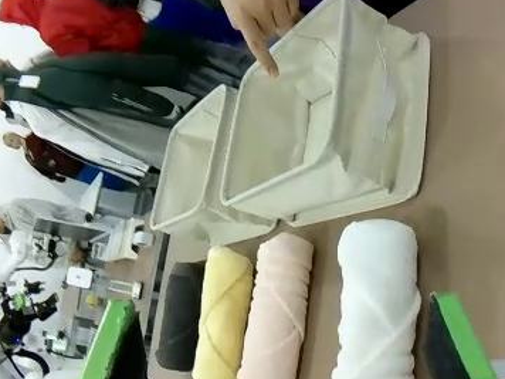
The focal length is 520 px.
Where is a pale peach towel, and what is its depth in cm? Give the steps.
Pixel: (274, 335)
Edges: (249, 311), (305, 320)
Size in pixels = sqrt((305 - 249)**2 + (320 - 311)**2) = 57 px
True size ~ 7.4 cm
Distance = focal length * true size / size in pixels = 520 * 7.4 / 57 = 67.5 cm
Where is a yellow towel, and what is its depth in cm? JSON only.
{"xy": [227, 271], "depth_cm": 79.5}
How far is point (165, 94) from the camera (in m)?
2.415
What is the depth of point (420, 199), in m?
0.551
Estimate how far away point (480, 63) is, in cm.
52.2
